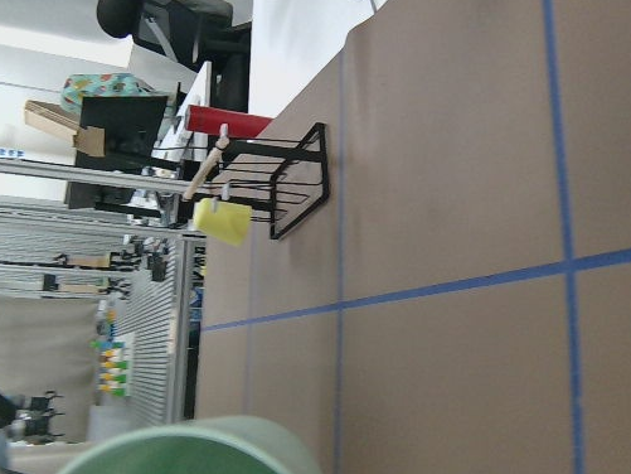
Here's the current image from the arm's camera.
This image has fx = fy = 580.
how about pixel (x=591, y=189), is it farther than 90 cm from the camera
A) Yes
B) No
B) No
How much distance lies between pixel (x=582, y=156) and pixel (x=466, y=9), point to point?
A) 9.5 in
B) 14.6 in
A) 9.5 in
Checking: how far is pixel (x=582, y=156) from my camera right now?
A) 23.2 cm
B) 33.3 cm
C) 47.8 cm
C) 47.8 cm
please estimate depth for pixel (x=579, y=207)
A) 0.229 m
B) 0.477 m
B) 0.477 m
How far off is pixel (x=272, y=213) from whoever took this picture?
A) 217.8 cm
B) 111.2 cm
B) 111.2 cm
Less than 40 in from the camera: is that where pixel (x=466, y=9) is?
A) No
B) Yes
B) Yes
